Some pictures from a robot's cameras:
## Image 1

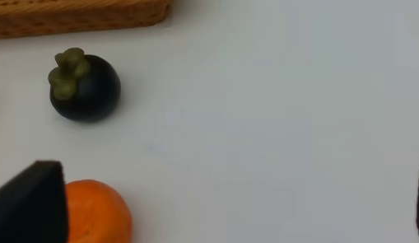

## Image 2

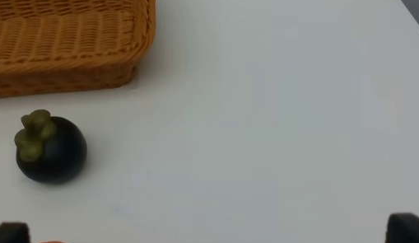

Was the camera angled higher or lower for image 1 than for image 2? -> lower
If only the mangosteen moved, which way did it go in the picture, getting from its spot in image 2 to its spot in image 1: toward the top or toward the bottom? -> toward the top
